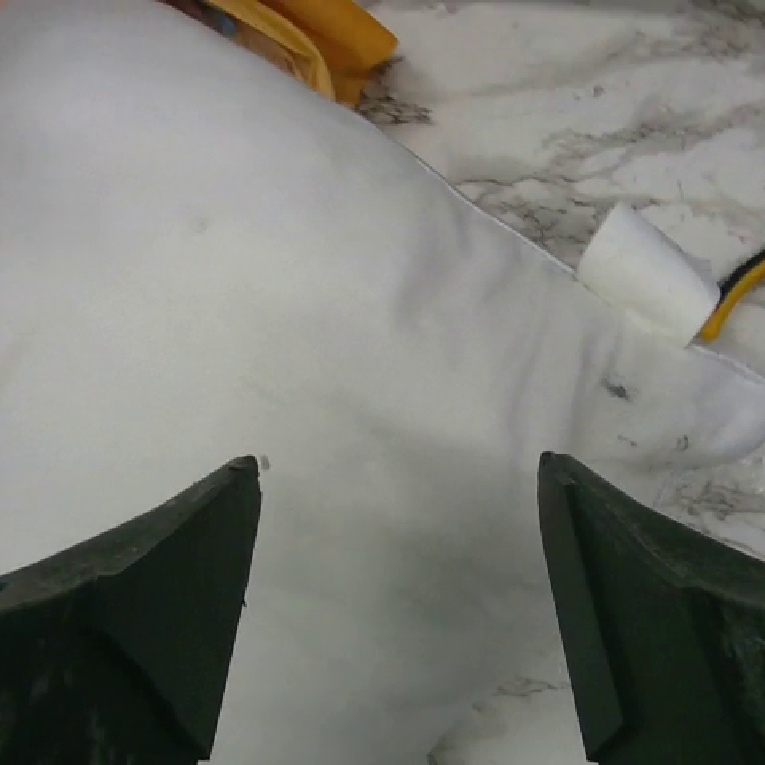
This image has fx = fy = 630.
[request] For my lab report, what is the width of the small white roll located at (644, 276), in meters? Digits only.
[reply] 0.047
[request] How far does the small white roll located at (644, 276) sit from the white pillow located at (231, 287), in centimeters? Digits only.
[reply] 13.8
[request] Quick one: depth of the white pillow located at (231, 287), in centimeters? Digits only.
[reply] 20.3
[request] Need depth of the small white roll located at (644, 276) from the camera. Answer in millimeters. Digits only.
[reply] 211
